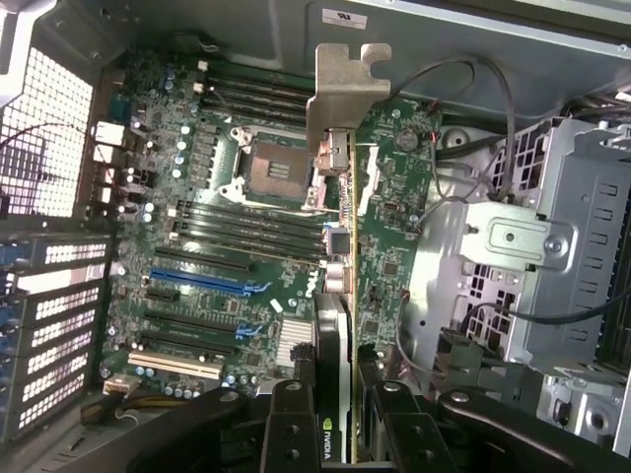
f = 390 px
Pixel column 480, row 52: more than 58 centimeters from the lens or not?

Nope.

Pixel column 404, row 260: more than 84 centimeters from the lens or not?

Nope.

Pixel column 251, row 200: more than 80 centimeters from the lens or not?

Nope.

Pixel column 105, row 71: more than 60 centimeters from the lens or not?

Nope.

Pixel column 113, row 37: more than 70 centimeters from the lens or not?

Nope.

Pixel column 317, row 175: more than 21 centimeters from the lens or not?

Yep.

